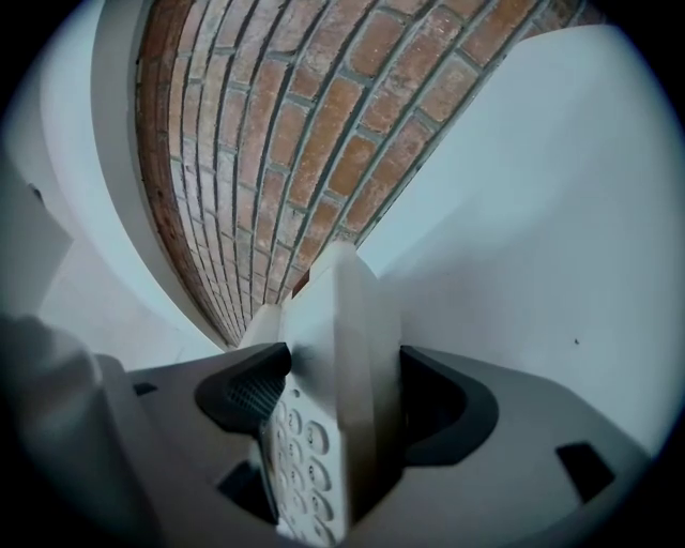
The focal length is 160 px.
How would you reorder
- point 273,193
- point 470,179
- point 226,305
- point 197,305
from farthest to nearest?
1. point 197,305
2. point 226,305
3. point 273,193
4. point 470,179

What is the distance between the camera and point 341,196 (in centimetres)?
28.2

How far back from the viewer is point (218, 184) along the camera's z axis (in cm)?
29.1

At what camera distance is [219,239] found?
419mm

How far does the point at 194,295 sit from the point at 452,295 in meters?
1.301

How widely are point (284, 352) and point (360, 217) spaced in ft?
0.901

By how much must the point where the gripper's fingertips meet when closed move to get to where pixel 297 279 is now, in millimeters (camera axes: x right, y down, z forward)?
(-130, -15, 383)

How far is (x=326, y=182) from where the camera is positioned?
267 millimetres

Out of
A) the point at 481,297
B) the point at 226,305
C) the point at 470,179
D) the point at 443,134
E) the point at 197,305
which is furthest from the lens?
the point at 197,305

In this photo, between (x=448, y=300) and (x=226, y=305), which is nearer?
(x=448, y=300)

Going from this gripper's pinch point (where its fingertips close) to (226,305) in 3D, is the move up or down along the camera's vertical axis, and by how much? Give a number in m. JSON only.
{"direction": "down", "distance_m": 0.165}

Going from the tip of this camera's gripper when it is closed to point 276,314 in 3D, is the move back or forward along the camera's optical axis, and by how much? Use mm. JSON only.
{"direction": "forward", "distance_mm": 42}

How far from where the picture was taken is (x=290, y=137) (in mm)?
217

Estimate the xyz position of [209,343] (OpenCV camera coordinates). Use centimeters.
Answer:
(-157.4, 89.9, 151.1)

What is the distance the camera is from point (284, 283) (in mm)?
517

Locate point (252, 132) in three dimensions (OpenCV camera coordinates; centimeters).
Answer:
(-15.5, -23.6, 21.1)

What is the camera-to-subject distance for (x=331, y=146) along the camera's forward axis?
0.726 feet

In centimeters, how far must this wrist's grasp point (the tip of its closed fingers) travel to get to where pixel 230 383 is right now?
7.2

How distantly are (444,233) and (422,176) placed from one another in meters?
0.115

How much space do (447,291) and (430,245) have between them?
0.060 m

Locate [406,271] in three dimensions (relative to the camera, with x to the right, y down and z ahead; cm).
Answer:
(8.6, 0.5, 20.8)

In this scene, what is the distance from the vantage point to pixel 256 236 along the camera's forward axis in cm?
38.7

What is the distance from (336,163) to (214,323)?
1.726m

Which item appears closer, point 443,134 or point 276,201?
point 443,134

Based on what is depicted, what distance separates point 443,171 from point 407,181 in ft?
0.238

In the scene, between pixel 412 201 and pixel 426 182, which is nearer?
pixel 426 182

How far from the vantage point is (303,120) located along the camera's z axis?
7.69 inches
